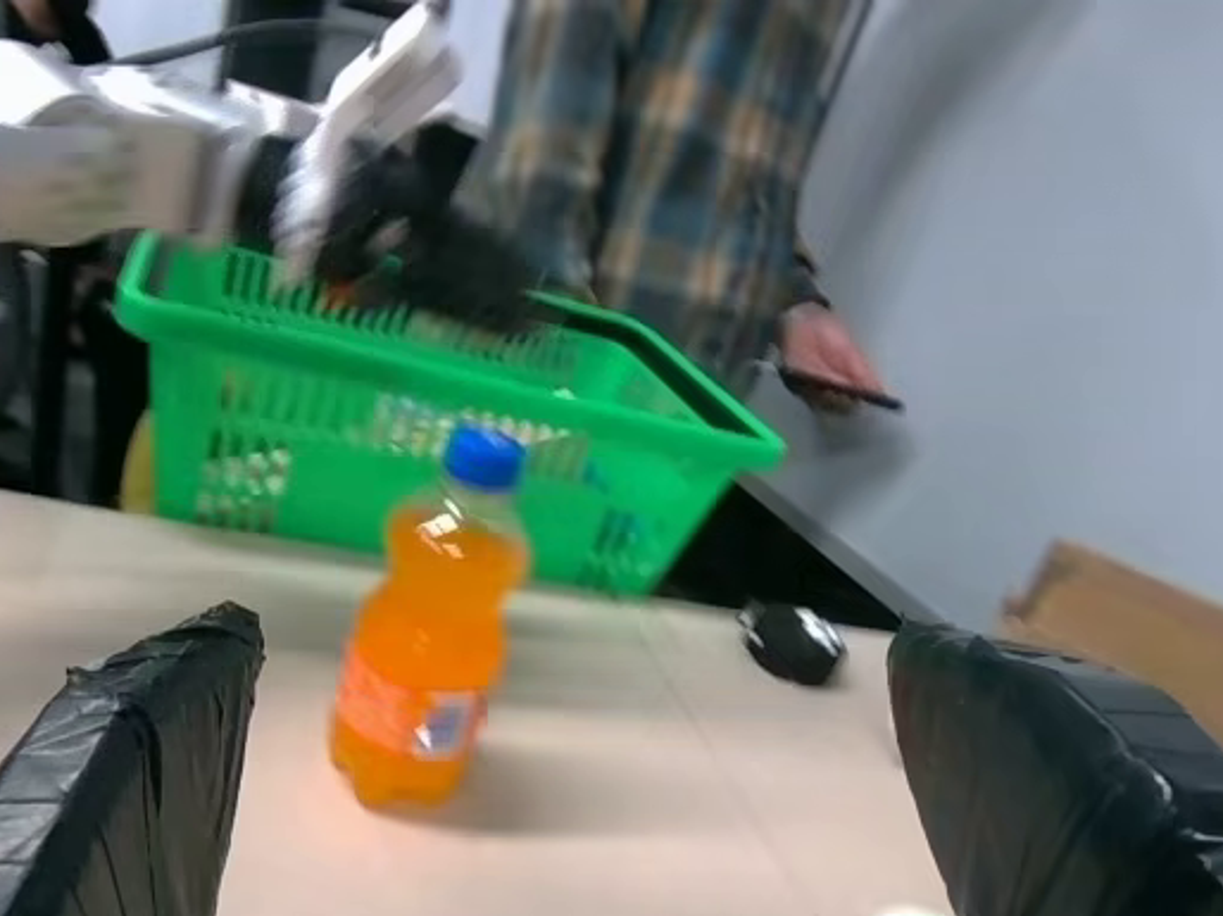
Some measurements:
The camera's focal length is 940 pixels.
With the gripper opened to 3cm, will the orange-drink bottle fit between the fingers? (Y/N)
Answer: N.
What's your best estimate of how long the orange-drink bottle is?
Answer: Roughly 15.6cm.
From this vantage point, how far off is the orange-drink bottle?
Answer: Roughly 35.8cm.
